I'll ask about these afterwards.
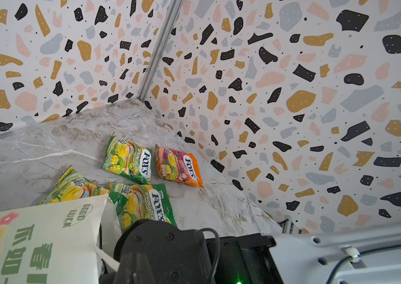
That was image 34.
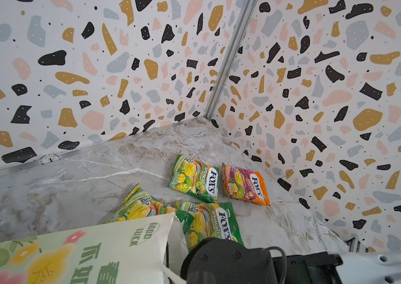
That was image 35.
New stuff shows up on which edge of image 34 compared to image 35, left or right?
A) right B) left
A
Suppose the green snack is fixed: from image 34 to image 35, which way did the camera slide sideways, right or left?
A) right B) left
B
